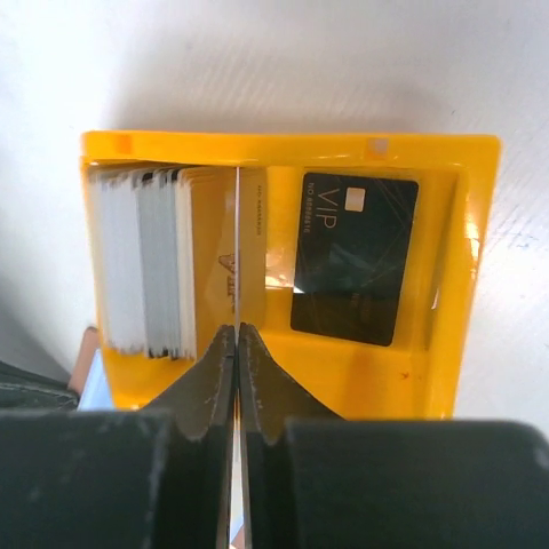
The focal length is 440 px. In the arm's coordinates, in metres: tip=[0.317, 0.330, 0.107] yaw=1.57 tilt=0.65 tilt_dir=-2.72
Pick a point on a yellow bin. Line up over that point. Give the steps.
Yellow bin: pixel (286, 146)
Going straight down, the gripper lands at: (288, 263)
Gap right in the image ≈ 0.014 m
Gap up in the image ≈ 0.059 m
Image right, in the arm's axes = (cos(yaw), sin(yaw)) = (cos(1.57), sin(1.57)) = (0.001, 1.000)
Image up, in the arm's axes = (-sin(yaw), cos(yaw)) = (-1.000, 0.001)
Move = gap right × image right + gap up × image up = 0.014 × (0.001, 1.000) + 0.059 × (-1.000, 0.001) = (-0.059, 0.014) m
Target = tip + move = (0.317, 0.330) + (-0.059, 0.014) = (0.258, 0.344) m
Length of the move = √((-0.059)² + 0.014²) = 0.061 m
Lined up to begin with (within 0.02 m)? 0.061 ≥ 0.02, so no
